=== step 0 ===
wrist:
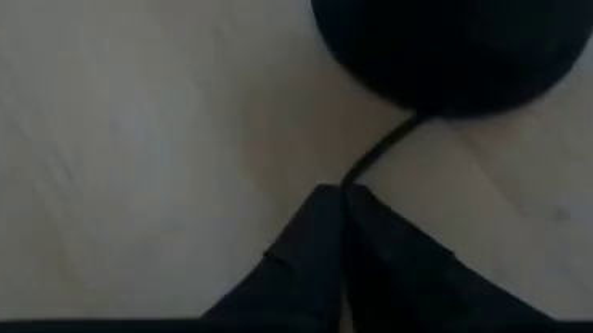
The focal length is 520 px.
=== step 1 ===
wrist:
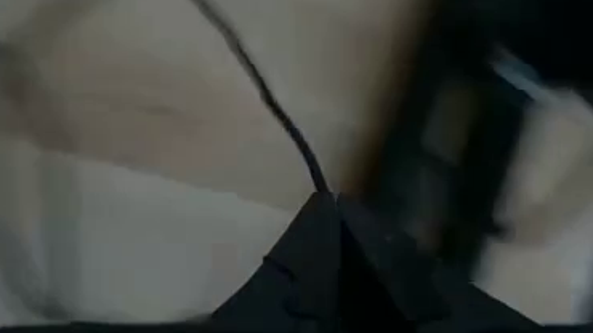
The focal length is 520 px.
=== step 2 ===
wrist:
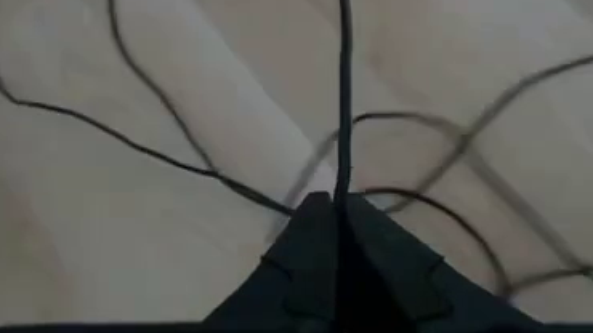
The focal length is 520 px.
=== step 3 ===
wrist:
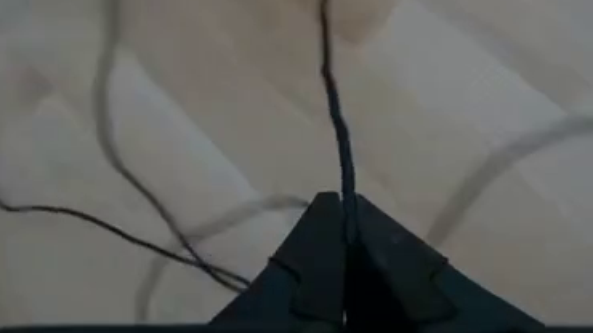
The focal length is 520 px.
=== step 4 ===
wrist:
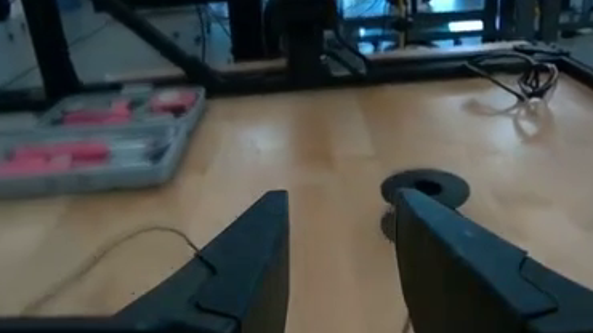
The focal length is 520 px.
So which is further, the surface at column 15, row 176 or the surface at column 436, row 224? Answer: surface at column 15, row 176
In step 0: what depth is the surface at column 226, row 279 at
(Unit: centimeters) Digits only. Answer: 9.4
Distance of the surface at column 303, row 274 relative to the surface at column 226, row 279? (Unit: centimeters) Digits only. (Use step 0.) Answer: 2.8
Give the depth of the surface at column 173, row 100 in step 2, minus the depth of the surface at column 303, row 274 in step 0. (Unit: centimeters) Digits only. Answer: 17.7
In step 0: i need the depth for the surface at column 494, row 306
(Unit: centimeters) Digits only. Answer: 6.2
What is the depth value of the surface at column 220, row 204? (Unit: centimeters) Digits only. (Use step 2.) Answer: 23.9
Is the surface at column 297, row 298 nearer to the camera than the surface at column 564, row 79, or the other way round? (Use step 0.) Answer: surface at column 297, row 298
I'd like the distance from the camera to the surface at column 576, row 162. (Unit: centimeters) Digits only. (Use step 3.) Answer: 23.4
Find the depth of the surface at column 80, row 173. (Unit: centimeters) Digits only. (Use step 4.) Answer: 50.0
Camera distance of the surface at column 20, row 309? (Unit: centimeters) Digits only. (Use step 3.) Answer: 25.1
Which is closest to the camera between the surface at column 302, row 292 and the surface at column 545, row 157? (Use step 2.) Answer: surface at column 302, row 292
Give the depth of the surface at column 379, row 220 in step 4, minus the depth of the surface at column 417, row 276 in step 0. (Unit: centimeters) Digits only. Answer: 36.1
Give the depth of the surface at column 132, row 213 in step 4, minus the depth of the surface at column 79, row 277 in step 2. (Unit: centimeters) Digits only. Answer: 22.3
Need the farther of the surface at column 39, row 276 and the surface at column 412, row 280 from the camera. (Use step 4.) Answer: surface at column 39, row 276
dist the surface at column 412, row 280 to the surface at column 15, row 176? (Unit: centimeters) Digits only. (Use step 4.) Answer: 50.3
